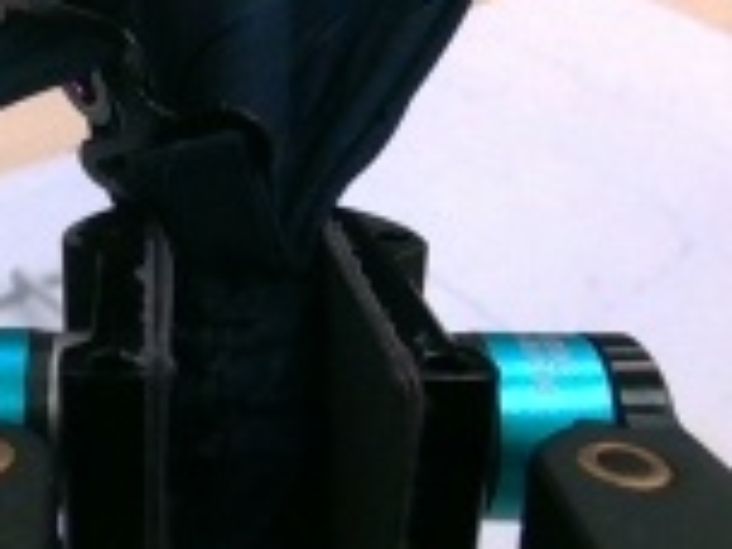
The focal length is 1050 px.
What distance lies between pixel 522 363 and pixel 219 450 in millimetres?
26

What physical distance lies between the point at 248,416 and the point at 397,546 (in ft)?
0.059

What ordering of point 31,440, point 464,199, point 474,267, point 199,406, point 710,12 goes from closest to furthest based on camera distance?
point 31,440 → point 199,406 → point 474,267 → point 464,199 → point 710,12

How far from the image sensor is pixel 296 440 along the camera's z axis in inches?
3.69

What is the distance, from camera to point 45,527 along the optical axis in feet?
0.205

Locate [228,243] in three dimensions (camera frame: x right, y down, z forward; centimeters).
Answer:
(-1.2, -0.3, 9.0)

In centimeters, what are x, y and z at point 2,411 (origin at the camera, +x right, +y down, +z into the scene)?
(-2.9, 1.1, 8.0)

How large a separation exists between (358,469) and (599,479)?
21 mm

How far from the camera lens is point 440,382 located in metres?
0.081

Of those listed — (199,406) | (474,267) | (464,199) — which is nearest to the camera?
(199,406)

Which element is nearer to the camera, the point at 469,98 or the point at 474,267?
the point at 474,267

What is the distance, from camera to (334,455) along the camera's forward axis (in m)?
0.092

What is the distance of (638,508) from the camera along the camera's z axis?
72 mm

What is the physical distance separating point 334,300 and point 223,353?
1.1 cm

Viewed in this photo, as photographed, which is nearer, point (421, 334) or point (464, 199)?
point (421, 334)

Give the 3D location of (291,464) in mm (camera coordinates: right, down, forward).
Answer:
(-7, 17, 93)

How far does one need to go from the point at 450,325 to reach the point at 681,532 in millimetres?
350

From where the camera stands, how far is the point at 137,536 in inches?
3.14

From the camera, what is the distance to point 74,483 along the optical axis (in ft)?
0.256

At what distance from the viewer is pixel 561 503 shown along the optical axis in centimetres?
7.2

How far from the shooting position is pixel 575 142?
0.543m

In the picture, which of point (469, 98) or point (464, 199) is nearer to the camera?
point (464, 199)
